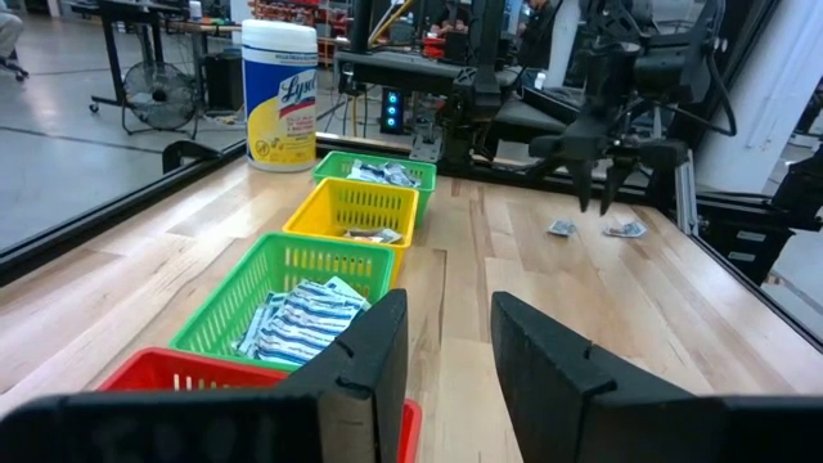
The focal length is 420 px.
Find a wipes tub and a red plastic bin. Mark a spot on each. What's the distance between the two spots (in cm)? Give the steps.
Wipes tub: pixel (278, 43), depth ≈ 57.6 cm
Red plastic bin: pixel (161, 368), depth ≈ 22.8 cm
Gap across the image ≈ 34.5 cm
Depth gap = 57.6 - 22.8 = 34.8 cm
Total distance = sqrt(gap across the image^2 + depth gap^2) = sqrt(34.5^2 + 34.8^2) = 49.0 cm
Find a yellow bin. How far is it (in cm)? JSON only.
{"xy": [347, 205], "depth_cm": 51.4}
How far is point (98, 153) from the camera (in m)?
2.50
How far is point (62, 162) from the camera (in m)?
2.34
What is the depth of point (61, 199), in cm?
200.1
